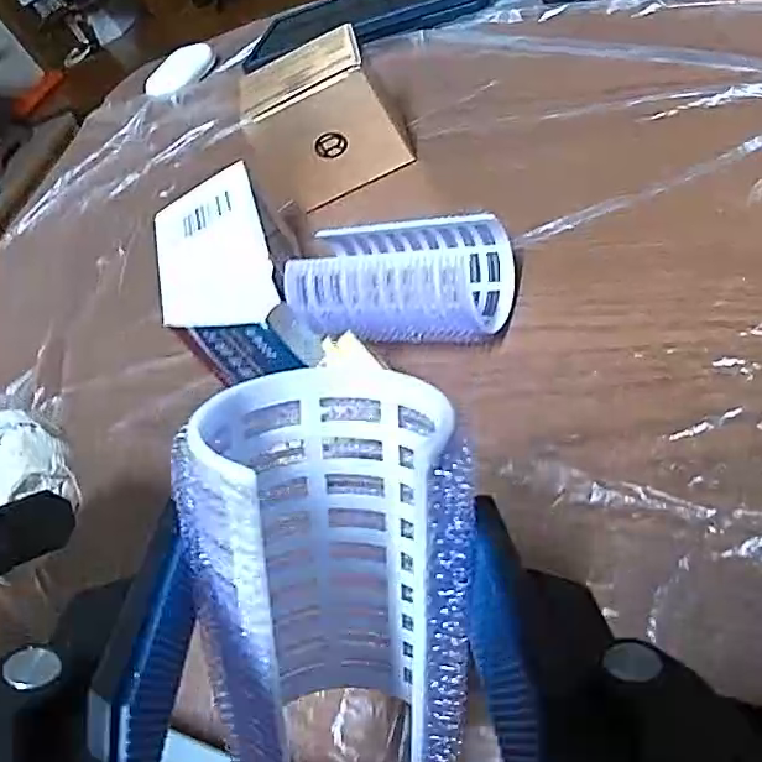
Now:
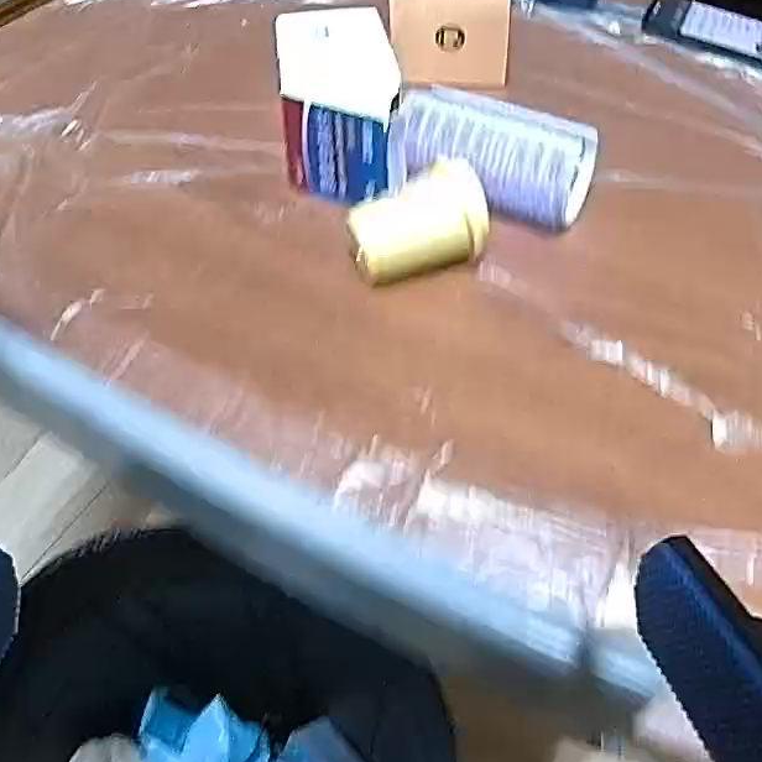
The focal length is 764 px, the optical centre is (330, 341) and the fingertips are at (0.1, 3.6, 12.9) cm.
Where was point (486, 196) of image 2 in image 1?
[394, 349]
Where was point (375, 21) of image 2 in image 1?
[242, 182]
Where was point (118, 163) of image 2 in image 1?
[92, 421]
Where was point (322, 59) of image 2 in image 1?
[195, 265]
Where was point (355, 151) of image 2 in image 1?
[257, 353]
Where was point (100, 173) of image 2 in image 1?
[82, 439]
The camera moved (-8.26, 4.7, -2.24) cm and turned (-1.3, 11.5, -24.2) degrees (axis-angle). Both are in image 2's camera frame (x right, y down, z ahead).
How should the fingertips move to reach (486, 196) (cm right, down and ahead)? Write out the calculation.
In image 1: (394, 349)
Lens distortion: small
Without the rotation = (394, 349) rotated by (1.3, -11.5, 24.2) degrees = (239, 326)
Parallax in x = 239 - 486 = -247 px
Pixels from centre = 239 - 330 = -91 px
Depth = (focal length * move right - pixels from centre * move ahead) / parallax = (764 * (-8.26) - (-91) * (-2.24)) / (-247) = (-6310.64 - 203.84) / (-247) = -6514.48 / (-247) = 26.4 cm
Right of the camera ~ 5.6 cm
Down from the camera ~ -5.2 cm
Offset = (right, down, depth) - fingertips = (5.6, -5.2, 26.4) - (0.1, 3.6, 12.9) = (5.5, -8.8, 13.5) cm
Between the fingers? no
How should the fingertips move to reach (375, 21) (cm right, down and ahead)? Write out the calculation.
In image 1: (242, 182)
Lens distortion: significant, but it mostly cancels in the depth
Without the rotation = (242, 182) rotated by (1.3, -11.5, 24.2) degrees = (166, 103)
Parallax in x = 166 - 375 = -209 px
Pixels from centre = 166 - 330 = -164 px
Depth = (focal length * move right - pixels from centre * move ahead) / parallax = (764 * (-8.26) - (-164) * (-2.24)) / (-209) = (-6310.64 - 367.36) / (-209) = -6678 / (-209) = 32.0 cm
Right of the camera ~ 2.0 cm
Down from the camera ~ -14.3 cm
Offset = (right, down, depth) - fingertips = (2.0, -14.3, 32.0) - (0.1, 3.6, 12.9) = (1.9, -17.9, 19.1) cm
Between the fingers? no
